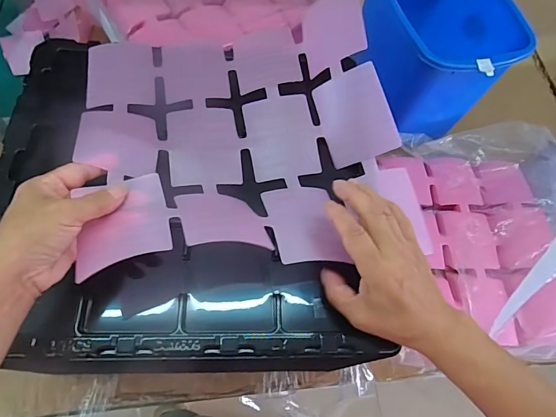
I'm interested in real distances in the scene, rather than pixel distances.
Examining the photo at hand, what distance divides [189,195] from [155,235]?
72 mm

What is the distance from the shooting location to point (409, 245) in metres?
0.337

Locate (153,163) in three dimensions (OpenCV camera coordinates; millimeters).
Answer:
(-117, -43, 366)

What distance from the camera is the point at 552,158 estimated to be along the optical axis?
2.026ft

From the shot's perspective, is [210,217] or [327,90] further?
[327,90]

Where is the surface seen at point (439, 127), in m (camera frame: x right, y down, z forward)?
(0.278, -0.142, 0.687)

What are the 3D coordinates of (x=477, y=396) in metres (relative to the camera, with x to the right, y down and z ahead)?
(0.148, 0.139, 0.308)

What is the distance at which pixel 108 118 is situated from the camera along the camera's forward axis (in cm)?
38.5

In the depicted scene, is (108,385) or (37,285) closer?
(37,285)

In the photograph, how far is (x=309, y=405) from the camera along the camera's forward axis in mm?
737

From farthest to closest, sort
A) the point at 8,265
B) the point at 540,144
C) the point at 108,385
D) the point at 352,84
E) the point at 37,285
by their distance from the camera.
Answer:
the point at 540,144 → the point at 108,385 → the point at 352,84 → the point at 37,285 → the point at 8,265

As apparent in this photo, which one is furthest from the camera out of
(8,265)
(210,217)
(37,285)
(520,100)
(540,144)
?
(520,100)

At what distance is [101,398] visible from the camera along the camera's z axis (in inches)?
19.76

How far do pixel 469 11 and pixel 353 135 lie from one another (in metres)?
0.409

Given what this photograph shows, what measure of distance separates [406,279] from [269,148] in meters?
0.188

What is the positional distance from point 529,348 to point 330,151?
383mm

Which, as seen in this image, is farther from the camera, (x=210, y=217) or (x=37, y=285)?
(x=210, y=217)

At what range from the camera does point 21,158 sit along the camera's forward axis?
14.76 inches

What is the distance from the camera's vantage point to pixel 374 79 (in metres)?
0.384

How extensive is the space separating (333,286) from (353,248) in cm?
4.6

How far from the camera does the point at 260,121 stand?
0.416 m

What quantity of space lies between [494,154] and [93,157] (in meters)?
0.590

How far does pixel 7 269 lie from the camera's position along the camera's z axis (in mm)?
247
